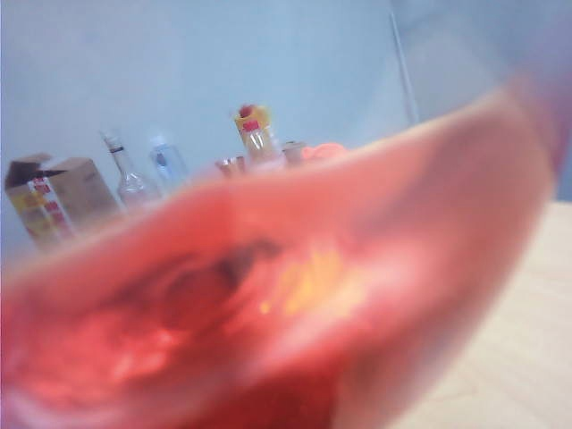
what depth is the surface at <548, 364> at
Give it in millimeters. Around 341 millimeters
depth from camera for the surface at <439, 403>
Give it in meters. Around 0.343 meters
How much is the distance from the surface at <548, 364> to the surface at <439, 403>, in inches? Around 3.8 inches
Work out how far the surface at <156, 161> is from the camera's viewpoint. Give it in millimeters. Around 1124 millimeters
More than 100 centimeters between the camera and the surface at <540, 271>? No
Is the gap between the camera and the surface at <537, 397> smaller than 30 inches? Yes
